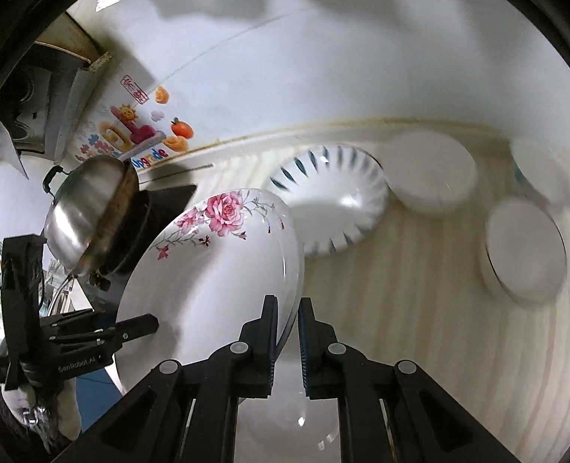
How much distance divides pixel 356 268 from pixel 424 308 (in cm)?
9.3

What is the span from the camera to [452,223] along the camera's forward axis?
23.1 cm

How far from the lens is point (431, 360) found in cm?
17.2

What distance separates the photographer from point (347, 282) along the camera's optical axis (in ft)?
0.830

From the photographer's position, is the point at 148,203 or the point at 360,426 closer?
the point at 360,426

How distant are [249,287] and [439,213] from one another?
0.233m

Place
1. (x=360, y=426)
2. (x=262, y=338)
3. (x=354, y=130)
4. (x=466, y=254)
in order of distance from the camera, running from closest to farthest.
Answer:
(x=360, y=426)
(x=262, y=338)
(x=466, y=254)
(x=354, y=130)

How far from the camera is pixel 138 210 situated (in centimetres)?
41.0

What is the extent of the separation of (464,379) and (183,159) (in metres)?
0.647

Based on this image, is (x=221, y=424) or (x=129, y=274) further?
(x=129, y=274)

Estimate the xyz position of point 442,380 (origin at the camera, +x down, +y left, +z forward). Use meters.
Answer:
(0.147, -0.160, 0.155)

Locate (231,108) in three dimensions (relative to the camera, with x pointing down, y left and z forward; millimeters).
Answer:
(-211, 91, 346)

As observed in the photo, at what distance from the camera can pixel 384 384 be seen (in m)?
0.058

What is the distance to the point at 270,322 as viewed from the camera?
0.093 m

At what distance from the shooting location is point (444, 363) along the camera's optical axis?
0.537ft

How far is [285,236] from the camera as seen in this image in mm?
149

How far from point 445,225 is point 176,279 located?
0.308m

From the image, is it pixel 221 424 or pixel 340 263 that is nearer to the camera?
pixel 221 424

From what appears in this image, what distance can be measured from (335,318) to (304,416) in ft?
0.382

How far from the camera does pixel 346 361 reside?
6.6 centimetres

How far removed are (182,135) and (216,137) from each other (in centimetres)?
9.3

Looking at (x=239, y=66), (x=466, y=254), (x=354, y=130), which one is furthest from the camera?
(x=354, y=130)

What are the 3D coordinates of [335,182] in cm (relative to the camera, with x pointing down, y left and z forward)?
(-7.2, -7.4, 33.0)
